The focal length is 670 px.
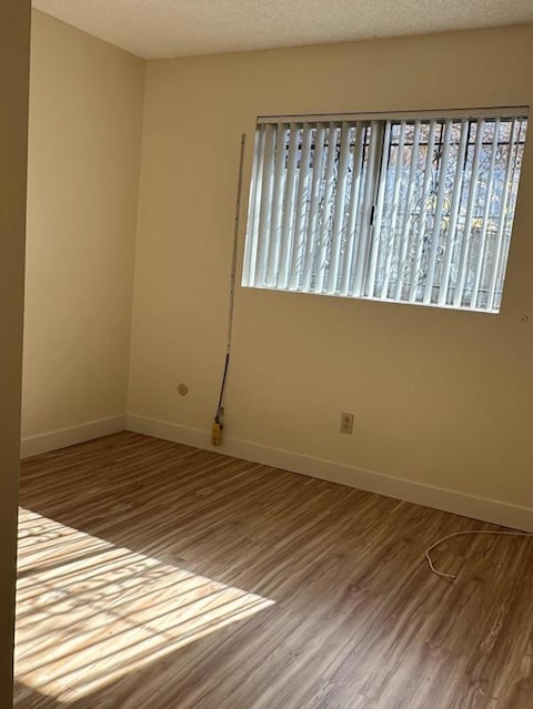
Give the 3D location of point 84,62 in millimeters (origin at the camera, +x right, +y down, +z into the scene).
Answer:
(-1092, -1753, 4001)

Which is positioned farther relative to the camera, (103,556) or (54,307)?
(54,307)

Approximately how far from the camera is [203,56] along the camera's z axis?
4.27 m

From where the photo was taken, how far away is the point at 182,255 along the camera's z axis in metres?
4.49

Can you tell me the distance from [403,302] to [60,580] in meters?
2.33

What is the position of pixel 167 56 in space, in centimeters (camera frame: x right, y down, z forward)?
(-65, -194, 435)

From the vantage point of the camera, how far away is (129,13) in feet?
11.8

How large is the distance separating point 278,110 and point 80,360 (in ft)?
6.56

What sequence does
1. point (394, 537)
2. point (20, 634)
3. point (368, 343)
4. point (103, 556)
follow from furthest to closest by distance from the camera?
point (368, 343)
point (394, 537)
point (103, 556)
point (20, 634)

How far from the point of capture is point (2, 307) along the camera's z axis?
3.01 feet

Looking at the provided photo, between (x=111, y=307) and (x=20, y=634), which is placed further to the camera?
(x=111, y=307)

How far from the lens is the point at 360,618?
8.18ft

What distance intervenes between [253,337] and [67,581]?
211cm

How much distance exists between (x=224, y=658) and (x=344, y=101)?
301 centimetres

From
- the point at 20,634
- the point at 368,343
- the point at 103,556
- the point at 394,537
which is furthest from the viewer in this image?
the point at 368,343

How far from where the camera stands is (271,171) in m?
4.14

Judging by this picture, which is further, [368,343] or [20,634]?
[368,343]

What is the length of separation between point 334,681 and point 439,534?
1453mm

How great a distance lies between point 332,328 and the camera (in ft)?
13.1

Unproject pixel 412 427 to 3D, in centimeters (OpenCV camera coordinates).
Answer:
(82, 42, 380)

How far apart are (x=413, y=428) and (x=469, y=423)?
308mm

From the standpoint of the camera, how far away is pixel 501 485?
3584 millimetres

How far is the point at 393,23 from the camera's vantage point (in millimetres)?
3466
